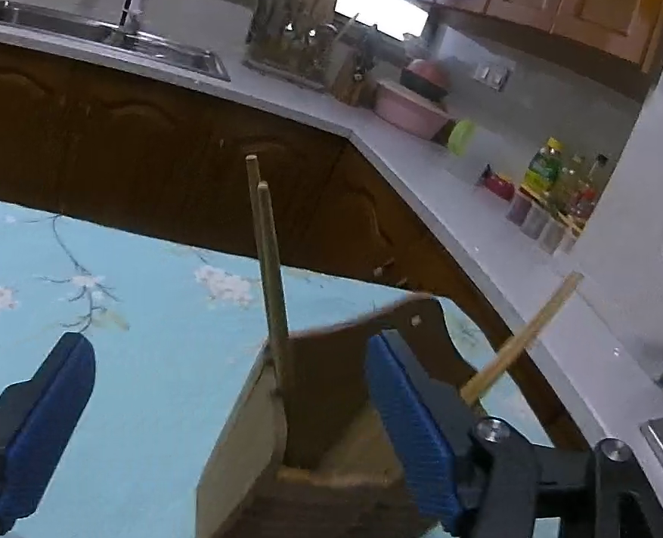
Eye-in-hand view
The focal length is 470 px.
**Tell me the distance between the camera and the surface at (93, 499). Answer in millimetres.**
237 millimeters

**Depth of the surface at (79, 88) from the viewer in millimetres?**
939 millimeters

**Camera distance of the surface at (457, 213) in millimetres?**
948 millimeters

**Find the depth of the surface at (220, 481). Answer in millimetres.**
237 millimeters

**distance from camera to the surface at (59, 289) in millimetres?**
359 millimeters

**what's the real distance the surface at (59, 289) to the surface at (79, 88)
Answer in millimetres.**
819 millimeters

